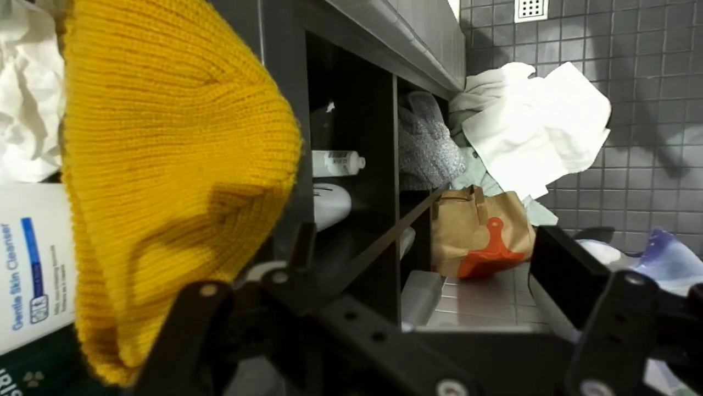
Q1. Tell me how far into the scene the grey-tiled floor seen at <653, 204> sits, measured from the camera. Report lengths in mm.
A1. It's about 987 millimetres away.

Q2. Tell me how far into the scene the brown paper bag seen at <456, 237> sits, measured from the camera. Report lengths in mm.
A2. It's about 843 millimetres away.

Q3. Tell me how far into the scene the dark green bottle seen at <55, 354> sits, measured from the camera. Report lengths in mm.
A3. It's about 274 millimetres away.

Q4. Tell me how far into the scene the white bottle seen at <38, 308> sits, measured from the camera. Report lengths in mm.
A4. It's about 255 millimetres away.

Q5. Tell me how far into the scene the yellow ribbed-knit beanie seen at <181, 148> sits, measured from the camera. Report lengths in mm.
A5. It's about 210 millimetres away.

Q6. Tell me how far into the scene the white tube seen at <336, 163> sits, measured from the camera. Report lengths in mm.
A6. It's about 519 millimetres away.

